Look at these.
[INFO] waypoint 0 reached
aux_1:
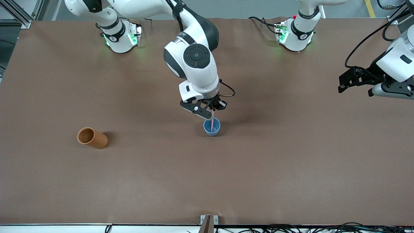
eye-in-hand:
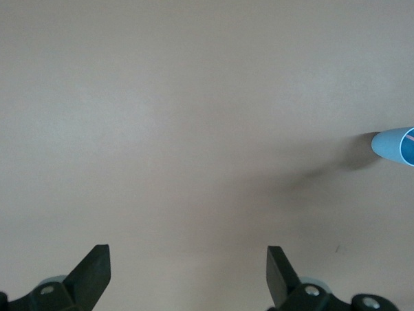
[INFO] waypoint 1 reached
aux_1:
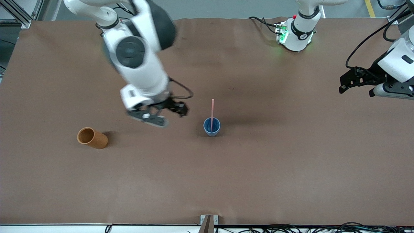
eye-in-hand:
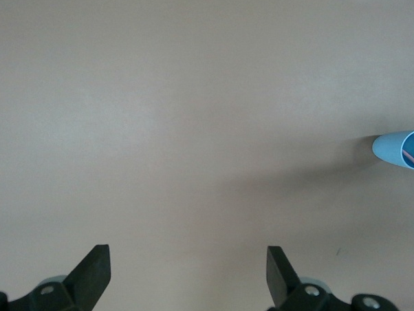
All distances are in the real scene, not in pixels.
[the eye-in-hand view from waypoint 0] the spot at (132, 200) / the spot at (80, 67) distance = 31.3 cm
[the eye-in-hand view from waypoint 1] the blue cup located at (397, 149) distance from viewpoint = 52.5 cm
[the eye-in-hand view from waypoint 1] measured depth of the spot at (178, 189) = 61.0 cm
